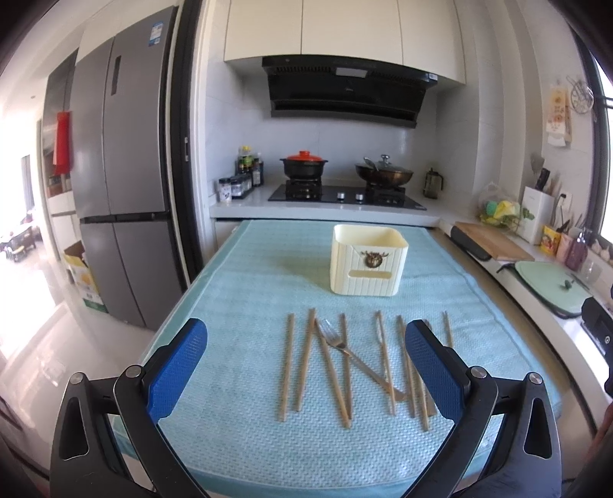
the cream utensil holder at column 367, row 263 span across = 16 cm
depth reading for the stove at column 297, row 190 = 115 cm
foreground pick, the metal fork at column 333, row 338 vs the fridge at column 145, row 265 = The metal fork
